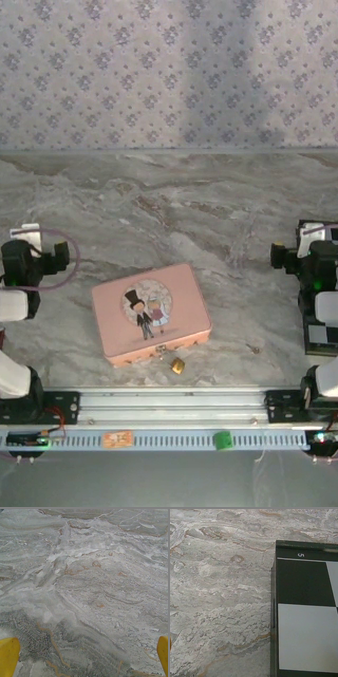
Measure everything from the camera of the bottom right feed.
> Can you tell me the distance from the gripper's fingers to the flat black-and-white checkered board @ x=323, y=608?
52 mm
